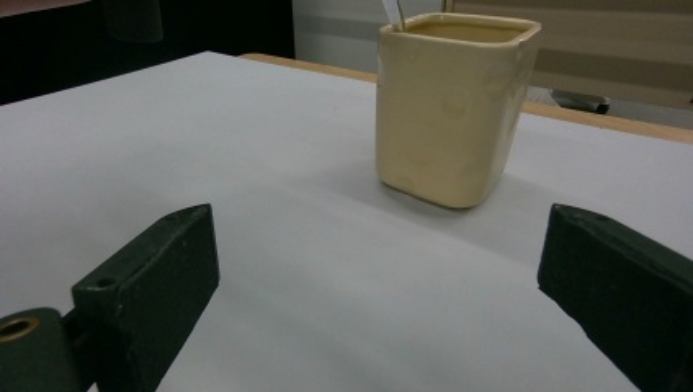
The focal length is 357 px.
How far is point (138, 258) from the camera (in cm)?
6.3
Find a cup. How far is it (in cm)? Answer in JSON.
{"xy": [452, 104], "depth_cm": 19.7}
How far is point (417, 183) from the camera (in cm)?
24.2
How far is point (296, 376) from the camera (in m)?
0.153
